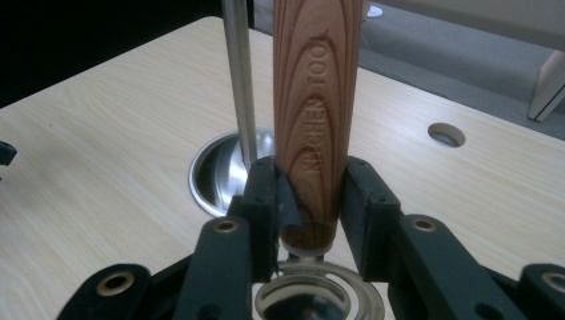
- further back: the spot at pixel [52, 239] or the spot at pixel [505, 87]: The spot at pixel [505, 87]
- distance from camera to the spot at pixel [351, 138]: 15.2 in
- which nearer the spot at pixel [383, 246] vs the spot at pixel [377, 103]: The spot at pixel [383, 246]
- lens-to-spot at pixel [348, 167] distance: 3.8 in
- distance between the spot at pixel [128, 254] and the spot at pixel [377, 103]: 14.7 in
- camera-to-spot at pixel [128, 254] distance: 11.0 in
